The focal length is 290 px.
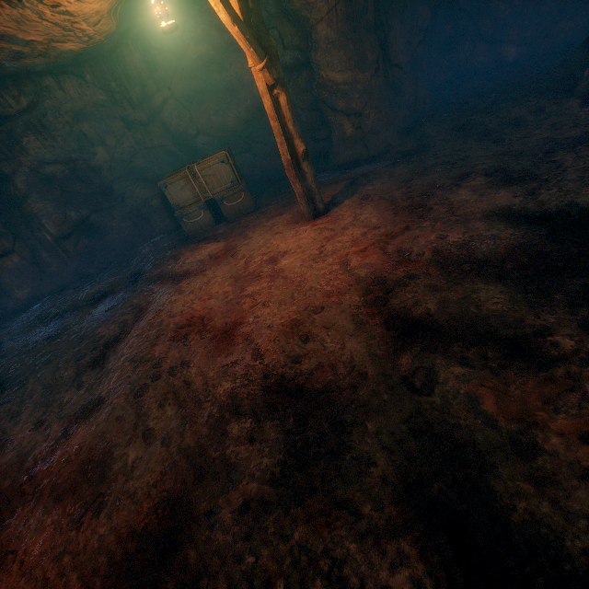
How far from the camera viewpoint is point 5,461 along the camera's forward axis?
3.60 metres

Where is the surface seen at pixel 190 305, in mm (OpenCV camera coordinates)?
(-1770, 181, 5035)

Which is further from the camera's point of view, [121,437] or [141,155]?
[141,155]

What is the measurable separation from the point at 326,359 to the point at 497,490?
5.49ft

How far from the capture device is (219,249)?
6984mm

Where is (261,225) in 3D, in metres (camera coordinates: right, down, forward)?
(-0.83, -1.76, 7.46)

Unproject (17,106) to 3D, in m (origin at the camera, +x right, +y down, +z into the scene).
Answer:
(-7.30, -4.97, 7.77)

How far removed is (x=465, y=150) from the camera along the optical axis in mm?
6523

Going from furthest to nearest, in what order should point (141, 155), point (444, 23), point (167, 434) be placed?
point (444, 23), point (141, 155), point (167, 434)

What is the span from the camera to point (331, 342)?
3248 millimetres

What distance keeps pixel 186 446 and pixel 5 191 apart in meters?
11.1

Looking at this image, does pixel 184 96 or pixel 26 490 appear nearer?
pixel 26 490

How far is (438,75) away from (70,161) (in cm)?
1570

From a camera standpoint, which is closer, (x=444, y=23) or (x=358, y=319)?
(x=358, y=319)

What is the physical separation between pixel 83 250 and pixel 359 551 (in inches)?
473

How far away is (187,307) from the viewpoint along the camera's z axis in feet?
16.3

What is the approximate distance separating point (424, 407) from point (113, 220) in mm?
11755

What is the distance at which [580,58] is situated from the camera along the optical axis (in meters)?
7.47

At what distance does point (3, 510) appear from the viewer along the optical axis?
2.99 metres

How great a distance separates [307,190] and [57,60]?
5.87 meters

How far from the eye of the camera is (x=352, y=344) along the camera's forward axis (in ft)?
10.2

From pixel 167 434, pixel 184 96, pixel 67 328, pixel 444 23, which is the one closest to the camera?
pixel 167 434

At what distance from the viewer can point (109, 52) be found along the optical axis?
332 inches
